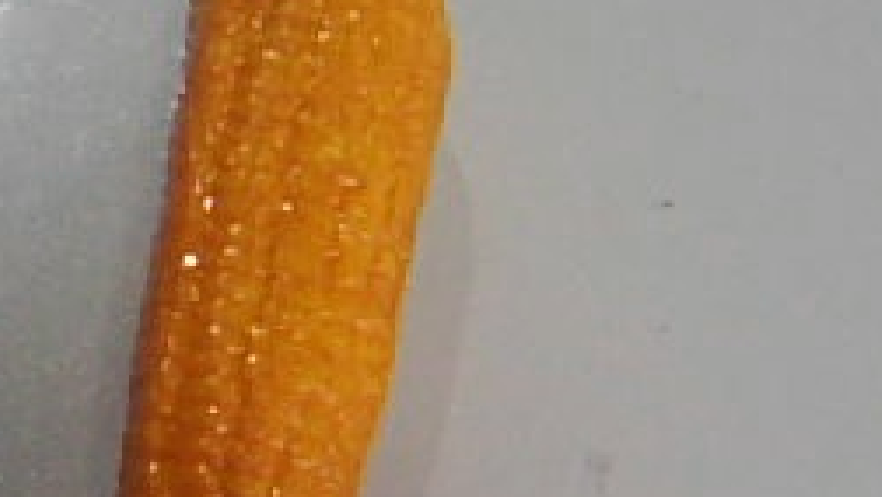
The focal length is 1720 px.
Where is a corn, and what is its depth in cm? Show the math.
Location: (320, 29)
Edges: (153, 272), (398, 310)
Size in pixels = √((398 - 153)² + (310 - 272)²) = 248 px
True size ≈ 4.0 cm
Distance = focal length · true size / size in pixels = 1720 · 4.0 / 248 = 27.7 cm
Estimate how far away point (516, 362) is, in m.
0.307
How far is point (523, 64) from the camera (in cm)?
32.6
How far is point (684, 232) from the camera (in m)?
0.316
